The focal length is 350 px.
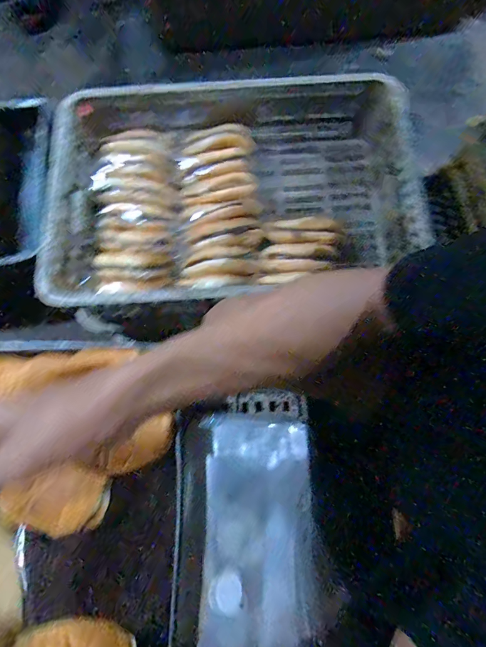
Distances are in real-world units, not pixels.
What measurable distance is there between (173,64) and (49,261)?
0.869 metres

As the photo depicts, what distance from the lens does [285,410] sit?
50.1cm

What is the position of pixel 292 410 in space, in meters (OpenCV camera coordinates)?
(0.069, 0.122, 0.499)

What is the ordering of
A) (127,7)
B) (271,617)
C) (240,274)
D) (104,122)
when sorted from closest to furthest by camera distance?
1. (271,617)
2. (240,274)
3. (104,122)
4. (127,7)

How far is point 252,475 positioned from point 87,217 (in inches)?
20.84

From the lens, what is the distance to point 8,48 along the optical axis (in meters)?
1.160

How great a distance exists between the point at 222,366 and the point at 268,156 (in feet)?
1.540

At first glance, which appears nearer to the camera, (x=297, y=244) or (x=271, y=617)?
(x=271, y=617)

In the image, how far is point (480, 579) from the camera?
1.241 ft

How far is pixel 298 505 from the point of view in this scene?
0.472 m

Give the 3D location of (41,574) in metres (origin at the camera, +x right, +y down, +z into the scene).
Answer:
(-0.251, 0.313, 0.440)

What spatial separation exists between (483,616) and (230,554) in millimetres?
280

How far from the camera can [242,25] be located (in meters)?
0.828

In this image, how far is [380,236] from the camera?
0.687m

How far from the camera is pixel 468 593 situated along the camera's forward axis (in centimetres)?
37.9

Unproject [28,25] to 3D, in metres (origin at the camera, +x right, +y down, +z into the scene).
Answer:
(-0.672, -0.933, 1.110)

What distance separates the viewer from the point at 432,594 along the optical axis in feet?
1.291

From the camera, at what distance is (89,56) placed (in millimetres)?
1156

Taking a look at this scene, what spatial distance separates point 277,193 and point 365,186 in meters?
0.183

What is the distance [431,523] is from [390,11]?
701mm

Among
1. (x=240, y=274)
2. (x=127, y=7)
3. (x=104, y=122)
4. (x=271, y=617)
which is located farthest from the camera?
(x=127, y=7)

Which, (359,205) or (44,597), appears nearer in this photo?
(44,597)

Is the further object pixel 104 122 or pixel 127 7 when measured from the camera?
pixel 127 7
